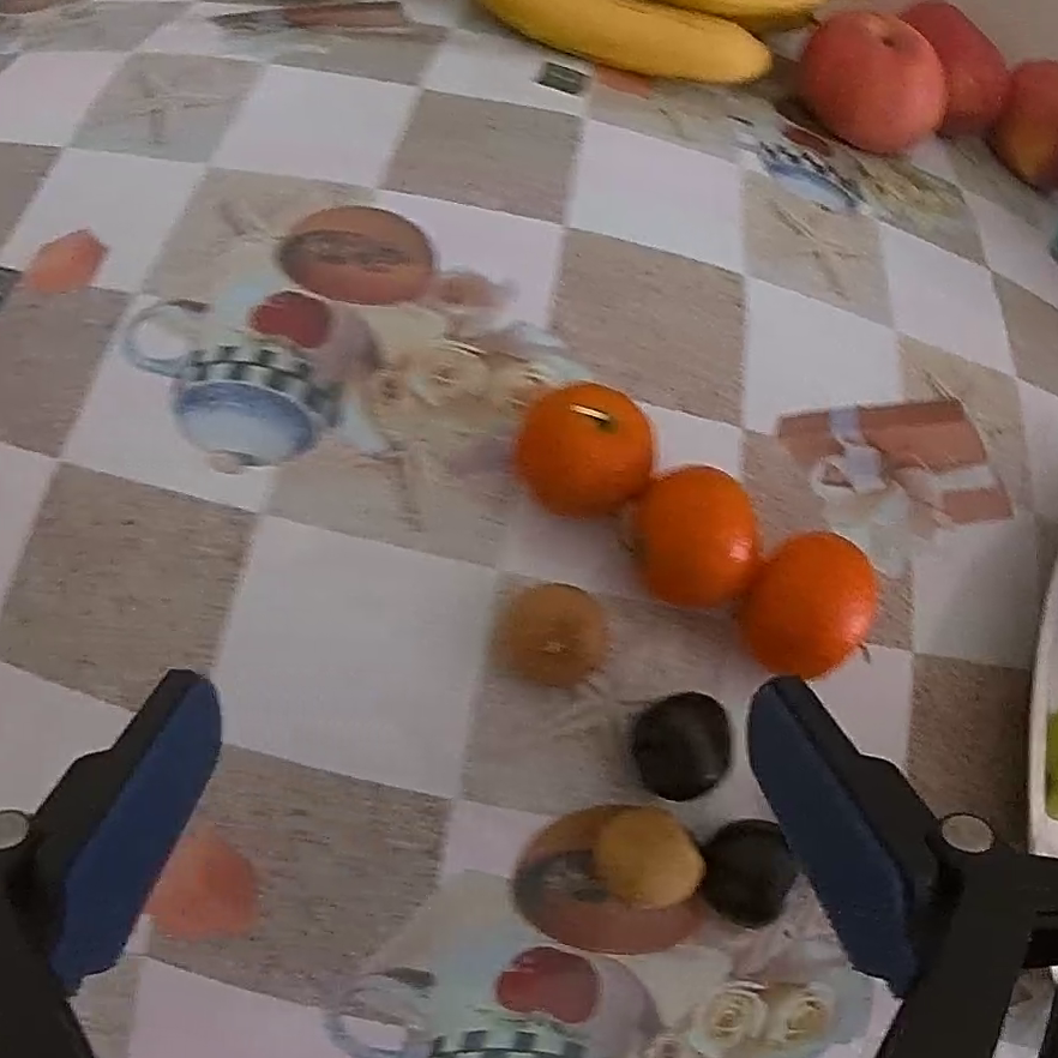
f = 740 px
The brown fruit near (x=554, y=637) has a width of 0.027 metres.
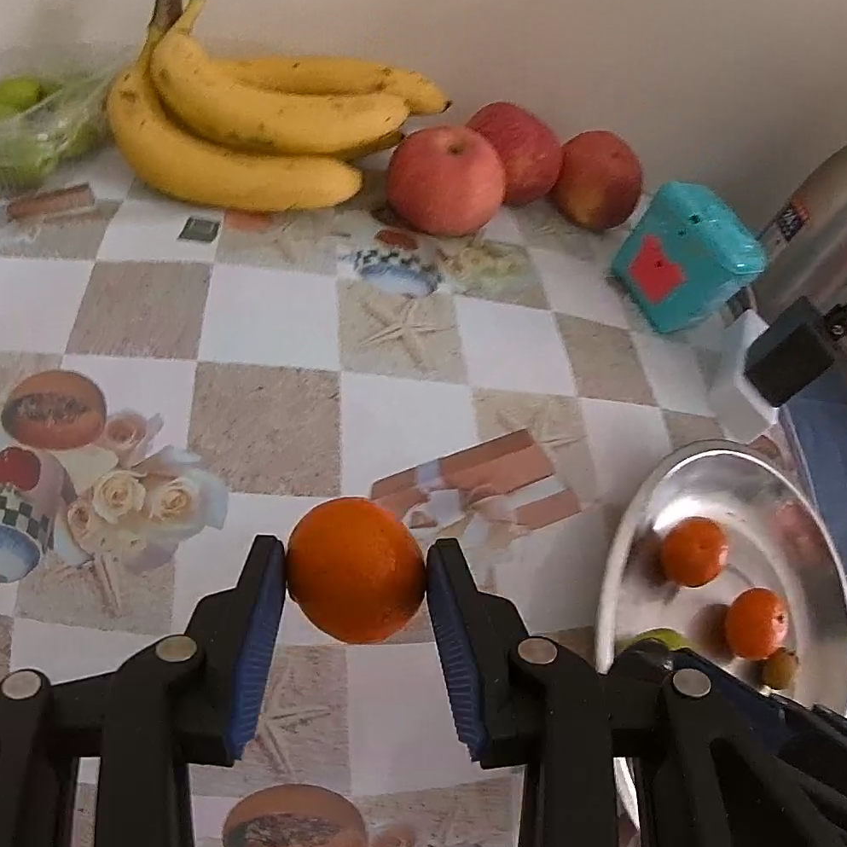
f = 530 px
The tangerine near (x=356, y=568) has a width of 0.035 metres.
